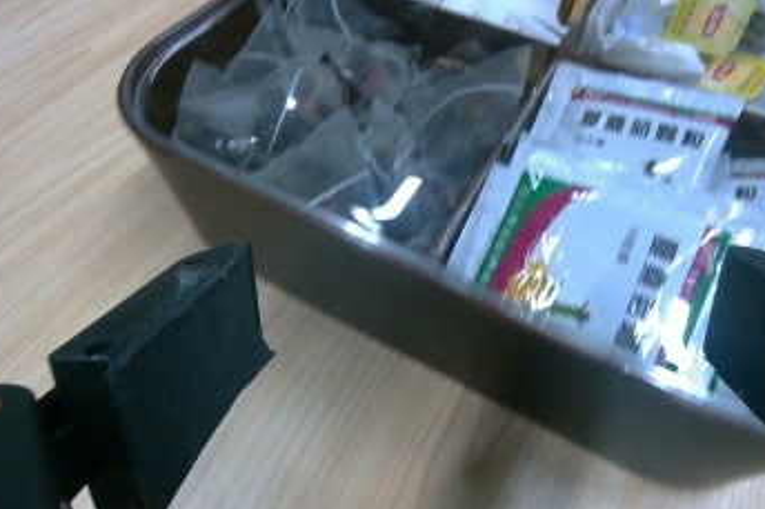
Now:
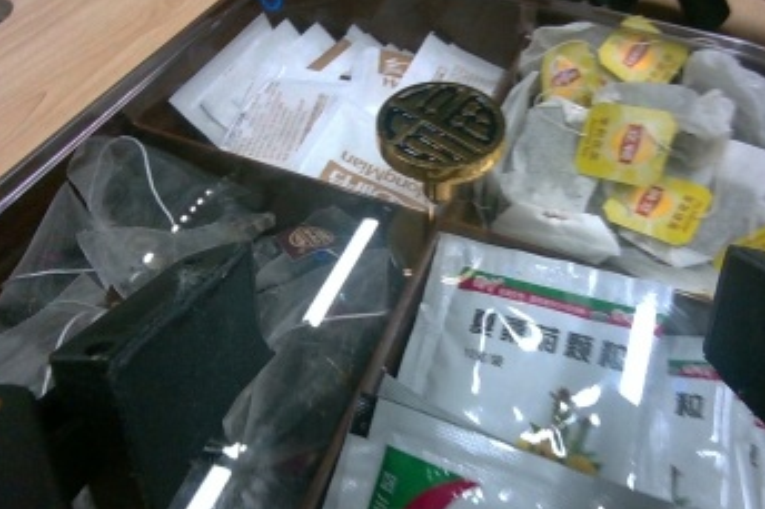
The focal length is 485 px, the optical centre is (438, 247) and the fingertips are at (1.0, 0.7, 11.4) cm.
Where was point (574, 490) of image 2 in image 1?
[663, 195]
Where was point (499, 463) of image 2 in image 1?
[609, 178]
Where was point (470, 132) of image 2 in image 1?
out of view
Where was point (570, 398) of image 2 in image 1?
[656, 167]
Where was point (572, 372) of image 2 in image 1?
[659, 149]
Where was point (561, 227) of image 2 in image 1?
[659, 54]
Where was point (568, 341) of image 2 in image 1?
[657, 130]
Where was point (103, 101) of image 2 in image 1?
out of view
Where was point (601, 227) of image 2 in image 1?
[691, 53]
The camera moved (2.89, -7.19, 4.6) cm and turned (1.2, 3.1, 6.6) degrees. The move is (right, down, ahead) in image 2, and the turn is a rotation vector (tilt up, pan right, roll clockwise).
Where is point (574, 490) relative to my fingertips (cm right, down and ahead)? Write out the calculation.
In image 1: (663, 195)
Lens distortion: small
Without the rotation = (663, 195) rotated by (-1.2, -3.1, -6.6) degrees = (625, 183)
Shift in y = 183 - 490 = -307 px
Pixels from centre = 183 - 247 = -64 px
Depth = (focal length * move down - pixels from centre * move ahead) / shift = (485 * (-7.19) - (-64) * 4.6) / (-307) = (-3487.15 - (-294.4)) / (-307) = -3192.75 / (-307) = 10.4 cm
Right of the camera = (x - centre x) * depth / focal length = (574 - 438) * 10.4 / 485 = 2.9 cm
Down from the camera = (y - centre y) * depth / focal length = (490 - 247) * 10.4 / 485 = 5.2 cm
Offset = (right, down, depth) - fingertips = (2.9, 5.2, 10.4) - (1.0, 0.7, 11.4) = (1.9, 4.5, -1.0) cm
Between the fingers? no
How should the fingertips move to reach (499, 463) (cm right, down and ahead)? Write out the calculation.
In image 1: (609, 178)
Lens distortion: small
Without the rotation = (609, 178) rotated by (-1.2, -3.1, -6.6) degrees = (571, 172)
Shift in y = 172 - 463 = -291 px
Pixels from centre = 172 - 247 = -75 px
Depth = (focal length * move down - pixels from centre * move ahead) / shift = (485 * (-7.19) - (-75) * 4.6) / (-291) = (-3487.15 - (-345)) / (-291) = -3142.15 / (-291) = 10.8 cm
Right of the camera = (x - centre x) * depth / focal length = (499 - 438) * 10.8 / 485 = 1.4 cm
Down from the camera = (y - centre y) * depth / focal length = (463 - 247) * 10.8 / 485 = 4.8 cm
Offset = (right, down, depth) - fingertips = (1.4, 4.8, 10.8) - (1.0, 0.7, 11.4) = (0.4, 4.1, -0.6) cm
Between the fingers? no
